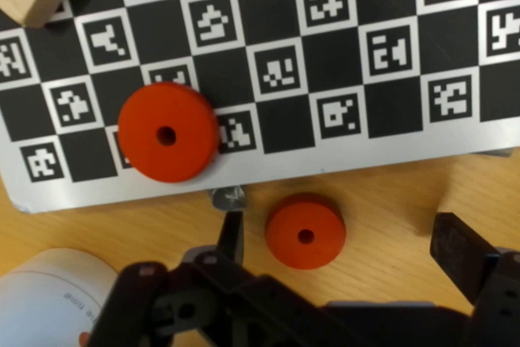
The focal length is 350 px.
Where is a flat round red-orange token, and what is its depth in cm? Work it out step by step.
Pixel: (295, 235)
Opposite edges: (264, 231), (345, 231)
Apparent size = 345 - 264 = 81 px
Physical size: about 3.6 cm
Depth = focal length * physical size / apparent size = 350 * 3.6 / 81 = 15.6 cm
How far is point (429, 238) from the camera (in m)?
0.17
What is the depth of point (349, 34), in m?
0.12
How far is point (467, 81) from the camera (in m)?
0.12
